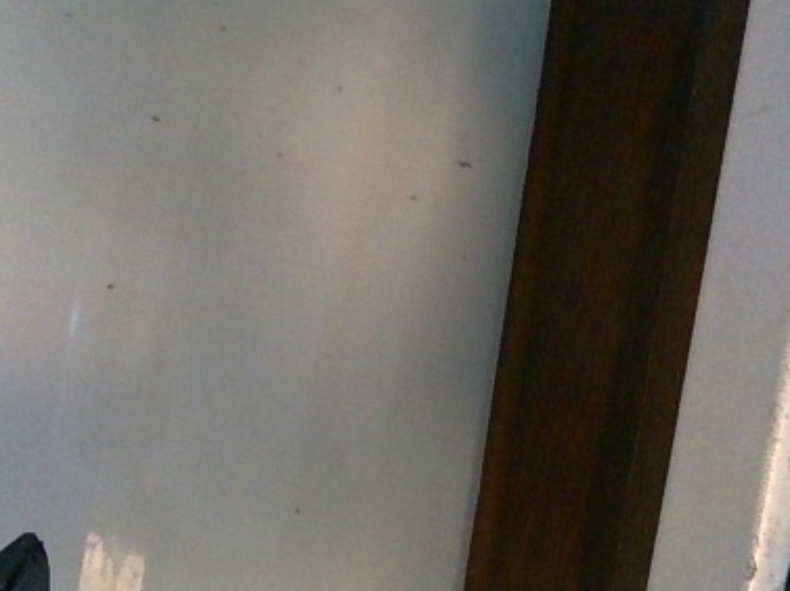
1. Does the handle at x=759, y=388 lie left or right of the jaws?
The handle at x=759, y=388? right.
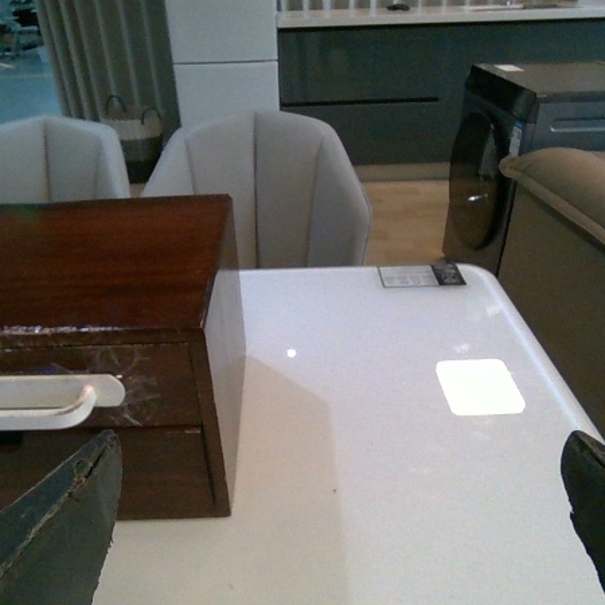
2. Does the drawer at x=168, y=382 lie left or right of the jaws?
The drawer at x=168, y=382? left.
